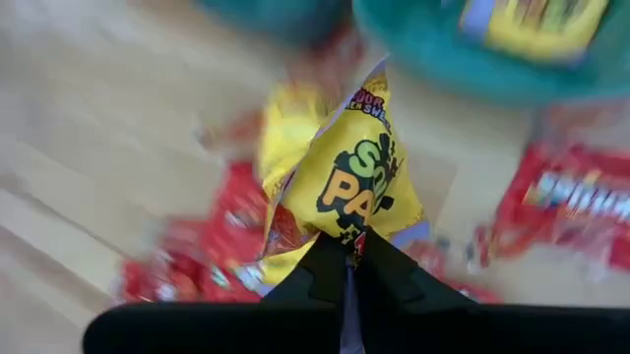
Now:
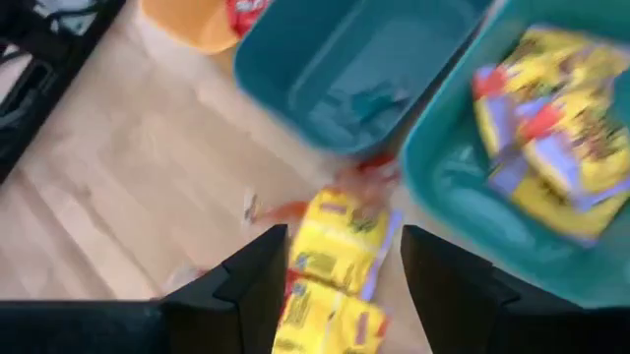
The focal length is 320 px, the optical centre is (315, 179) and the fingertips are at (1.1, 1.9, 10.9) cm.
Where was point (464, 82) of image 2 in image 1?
out of view
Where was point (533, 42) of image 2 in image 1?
out of view
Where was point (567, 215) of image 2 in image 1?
[550, 35]
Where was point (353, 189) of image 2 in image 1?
[310, 74]
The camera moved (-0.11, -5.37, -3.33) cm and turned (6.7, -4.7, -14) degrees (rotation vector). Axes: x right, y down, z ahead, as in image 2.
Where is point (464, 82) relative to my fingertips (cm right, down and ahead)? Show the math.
Match in image 1: out of view, so can't triangulate
Estimated depth ≈ 21.7 cm
Right of the camera ≈ 10.2 cm
Down from the camera ≈ -6.7 cm
From the fingertips = (right, down, depth) - fingertips = (10.2, -6.7, 21.7) - (1.1, 1.9, 10.9) = (9.1, -8.6, 10.8) cm
If I closed now, would that point be between the fingertips? no
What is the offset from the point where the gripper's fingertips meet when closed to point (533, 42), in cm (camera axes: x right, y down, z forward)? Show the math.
Match in image 1: out of view, so can't triangulate
Estimated depth ≈ 23.9 cm
Right of the camera ≈ 16.5 cm
Down from the camera ≈ -10.3 cm
From the fingertips = (right, down, depth) - fingertips = (16.5, -10.3, 23.9) - (1.1, 1.9, 10.9) = (15.4, -12.2, 13.0) cm
If I closed now, would that point be between the fingertips? no
